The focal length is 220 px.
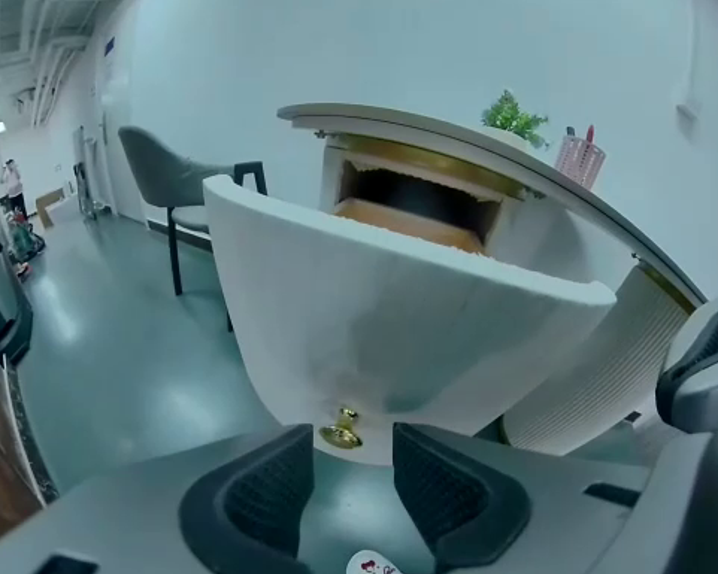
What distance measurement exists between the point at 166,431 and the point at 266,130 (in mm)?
1242

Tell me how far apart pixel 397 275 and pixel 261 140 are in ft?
3.811

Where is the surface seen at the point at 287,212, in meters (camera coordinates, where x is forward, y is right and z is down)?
(0.079, -0.026, -0.027)

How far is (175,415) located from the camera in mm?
559

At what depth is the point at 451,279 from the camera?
70 millimetres

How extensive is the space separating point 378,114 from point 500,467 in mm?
257

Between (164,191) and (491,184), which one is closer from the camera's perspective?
(491,184)

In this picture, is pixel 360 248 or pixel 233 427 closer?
pixel 360 248

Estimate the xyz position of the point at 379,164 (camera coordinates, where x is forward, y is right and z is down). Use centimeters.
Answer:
(30.4, 2.9, -17.4)

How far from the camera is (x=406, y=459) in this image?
79 mm

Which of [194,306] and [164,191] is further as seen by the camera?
[194,306]

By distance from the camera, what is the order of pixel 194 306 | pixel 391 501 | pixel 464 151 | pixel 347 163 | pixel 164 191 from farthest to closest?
pixel 194 306
pixel 164 191
pixel 391 501
pixel 347 163
pixel 464 151

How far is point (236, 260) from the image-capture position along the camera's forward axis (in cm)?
10.1

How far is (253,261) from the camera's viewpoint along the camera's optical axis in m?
0.095

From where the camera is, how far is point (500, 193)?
0.281 meters

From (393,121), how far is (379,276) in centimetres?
19.1

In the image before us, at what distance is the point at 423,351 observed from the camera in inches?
3.53

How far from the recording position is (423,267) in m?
0.070

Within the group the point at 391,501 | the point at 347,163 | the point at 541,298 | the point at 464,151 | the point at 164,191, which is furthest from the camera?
the point at 164,191

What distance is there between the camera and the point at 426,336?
85mm

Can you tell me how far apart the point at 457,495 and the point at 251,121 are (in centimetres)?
129.4

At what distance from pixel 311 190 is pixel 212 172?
1.401 feet

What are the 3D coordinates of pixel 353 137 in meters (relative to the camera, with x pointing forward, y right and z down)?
(0.303, -0.008, -0.218)
